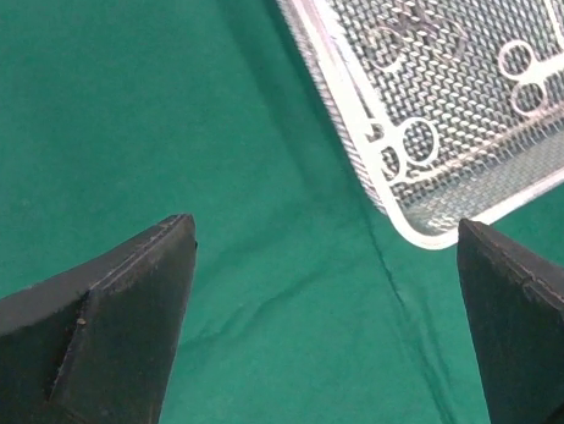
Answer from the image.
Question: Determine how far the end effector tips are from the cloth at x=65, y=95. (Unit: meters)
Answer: roughly 0.221 m

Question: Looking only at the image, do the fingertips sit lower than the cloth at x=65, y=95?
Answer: yes

